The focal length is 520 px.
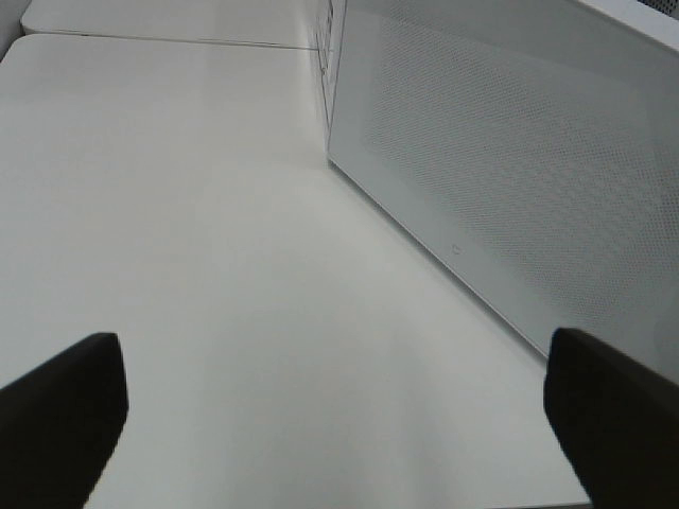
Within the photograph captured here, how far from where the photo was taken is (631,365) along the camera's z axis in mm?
100

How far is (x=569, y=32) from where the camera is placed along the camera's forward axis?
28.6 centimetres

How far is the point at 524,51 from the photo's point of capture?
312 mm

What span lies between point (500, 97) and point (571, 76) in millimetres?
50

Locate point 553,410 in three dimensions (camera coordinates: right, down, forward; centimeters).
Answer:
(4.9, 4.0, 11.9)

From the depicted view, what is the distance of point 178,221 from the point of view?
46.3 centimetres

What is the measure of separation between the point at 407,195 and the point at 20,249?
12.64 inches

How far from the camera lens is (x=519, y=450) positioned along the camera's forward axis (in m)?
0.364

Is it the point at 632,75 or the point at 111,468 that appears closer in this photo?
the point at 632,75

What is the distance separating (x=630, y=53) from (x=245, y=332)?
0.304 m

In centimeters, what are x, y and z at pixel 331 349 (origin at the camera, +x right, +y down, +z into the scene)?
(-0.5, 8.9, 39.7)

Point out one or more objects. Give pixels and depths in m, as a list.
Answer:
- microwave door (509, 180): 0.360 m

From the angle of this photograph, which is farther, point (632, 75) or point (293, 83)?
point (293, 83)

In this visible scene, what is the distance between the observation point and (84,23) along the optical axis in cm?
65.4

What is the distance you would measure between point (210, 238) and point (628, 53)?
332 millimetres

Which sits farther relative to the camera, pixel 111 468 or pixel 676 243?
pixel 111 468

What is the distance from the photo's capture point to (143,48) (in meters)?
0.637

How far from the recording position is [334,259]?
1.493ft
